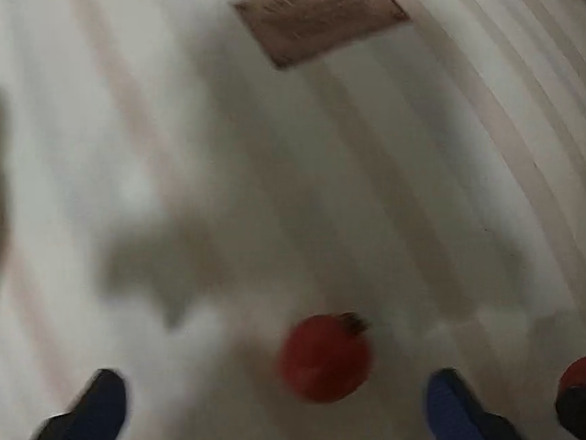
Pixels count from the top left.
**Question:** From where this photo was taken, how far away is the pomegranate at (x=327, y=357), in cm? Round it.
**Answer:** 14 cm

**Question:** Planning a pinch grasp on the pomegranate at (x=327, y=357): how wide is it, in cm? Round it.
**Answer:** 3 cm

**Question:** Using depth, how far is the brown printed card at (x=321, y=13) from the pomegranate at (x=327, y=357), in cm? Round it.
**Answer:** 15 cm

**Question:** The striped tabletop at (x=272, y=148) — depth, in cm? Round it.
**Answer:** 17 cm

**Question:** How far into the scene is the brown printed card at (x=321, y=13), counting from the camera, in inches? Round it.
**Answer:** 7 in

